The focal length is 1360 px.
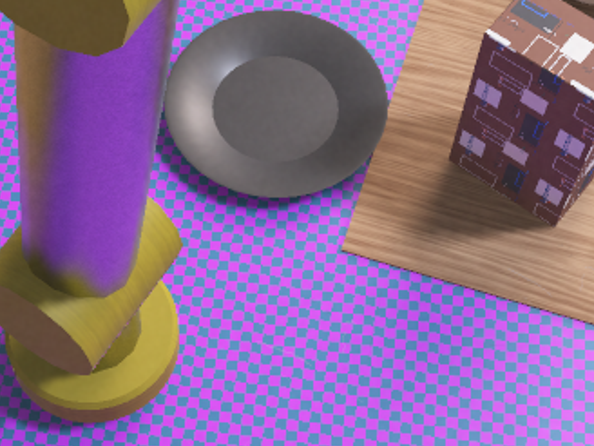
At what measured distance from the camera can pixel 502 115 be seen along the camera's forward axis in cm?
101.9

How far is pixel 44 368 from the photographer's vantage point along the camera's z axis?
3.194ft

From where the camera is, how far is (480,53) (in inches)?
38.65

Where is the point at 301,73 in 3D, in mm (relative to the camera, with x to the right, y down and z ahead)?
(3, -124, 1141)

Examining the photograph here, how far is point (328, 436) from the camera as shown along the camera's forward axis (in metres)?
0.998

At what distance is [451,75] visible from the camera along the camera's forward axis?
1.151 metres

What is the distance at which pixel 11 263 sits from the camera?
2.826ft

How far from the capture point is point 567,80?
3.103 ft

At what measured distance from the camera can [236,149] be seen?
110.3 centimetres

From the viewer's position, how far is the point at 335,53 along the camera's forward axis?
44.99 inches
